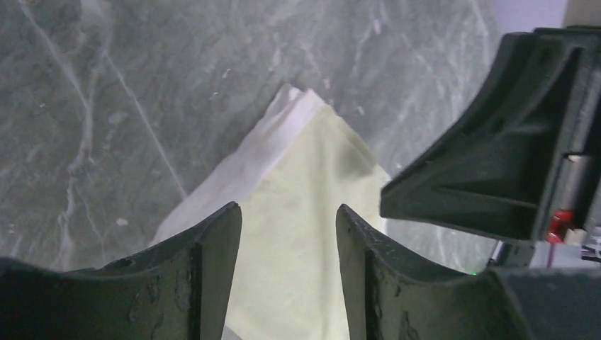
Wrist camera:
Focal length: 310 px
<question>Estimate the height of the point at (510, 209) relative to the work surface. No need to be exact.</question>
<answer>11 centimeters</answer>
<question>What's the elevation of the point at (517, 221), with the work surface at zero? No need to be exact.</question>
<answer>12 centimeters</answer>
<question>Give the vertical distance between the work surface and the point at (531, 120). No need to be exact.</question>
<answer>13 centimeters</answer>
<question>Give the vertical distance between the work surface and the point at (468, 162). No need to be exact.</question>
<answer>10 centimeters</answer>
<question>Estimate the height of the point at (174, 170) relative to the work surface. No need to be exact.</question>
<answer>0 centimeters</answer>
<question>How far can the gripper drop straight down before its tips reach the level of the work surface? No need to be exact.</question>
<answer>6 centimeters</answer>
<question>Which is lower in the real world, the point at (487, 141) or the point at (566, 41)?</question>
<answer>the point at (487, 141)</answer>
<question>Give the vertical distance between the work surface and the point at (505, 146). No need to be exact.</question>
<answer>12 centimeters</answer>
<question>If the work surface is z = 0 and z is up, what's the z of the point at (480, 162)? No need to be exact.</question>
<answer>11 centimeters</answer>
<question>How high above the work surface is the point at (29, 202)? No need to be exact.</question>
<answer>0 centimeters</answer>
